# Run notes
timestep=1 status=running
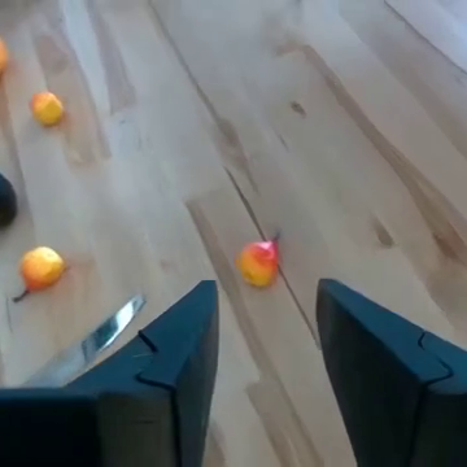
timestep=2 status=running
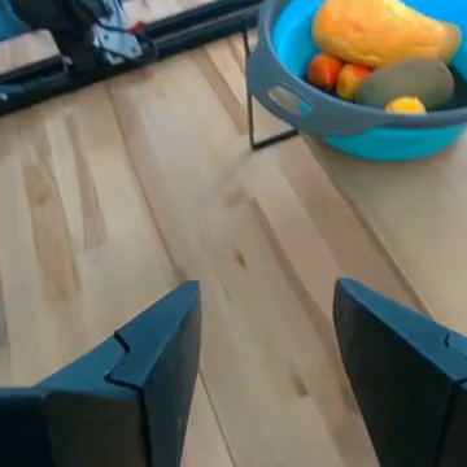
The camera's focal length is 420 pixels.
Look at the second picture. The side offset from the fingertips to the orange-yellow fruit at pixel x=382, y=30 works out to 0.100 metres to the right.
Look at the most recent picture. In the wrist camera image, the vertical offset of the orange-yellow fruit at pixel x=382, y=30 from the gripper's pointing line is 0.087 metres up.
